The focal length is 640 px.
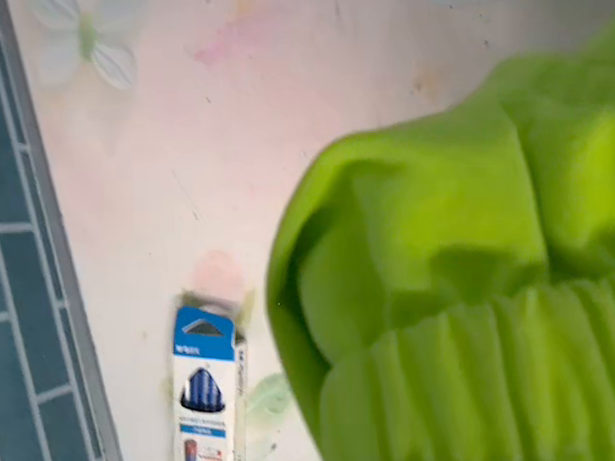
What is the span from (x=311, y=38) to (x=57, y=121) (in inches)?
8.18

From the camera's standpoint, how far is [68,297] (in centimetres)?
52.5

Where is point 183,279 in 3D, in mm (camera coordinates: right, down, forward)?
(-82, 33, 468)

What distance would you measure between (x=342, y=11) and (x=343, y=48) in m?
0.022

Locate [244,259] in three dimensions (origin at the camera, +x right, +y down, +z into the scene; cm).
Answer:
(-3.9, 1.9, 44.7)

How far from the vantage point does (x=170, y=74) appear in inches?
18.27

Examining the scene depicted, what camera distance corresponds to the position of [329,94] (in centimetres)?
41.5

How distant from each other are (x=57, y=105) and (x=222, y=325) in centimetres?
20.4

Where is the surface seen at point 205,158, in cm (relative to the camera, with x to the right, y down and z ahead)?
(-6.6, -4.6, 45.6)

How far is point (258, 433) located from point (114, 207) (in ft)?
0.600

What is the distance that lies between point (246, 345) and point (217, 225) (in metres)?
0.079

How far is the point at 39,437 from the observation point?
538mm

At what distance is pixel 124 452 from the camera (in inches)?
19.84

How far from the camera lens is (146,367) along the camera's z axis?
0.487 m

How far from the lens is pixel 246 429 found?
0.454 metres

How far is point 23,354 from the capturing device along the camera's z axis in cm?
54.3

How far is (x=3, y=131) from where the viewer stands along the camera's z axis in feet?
1.870
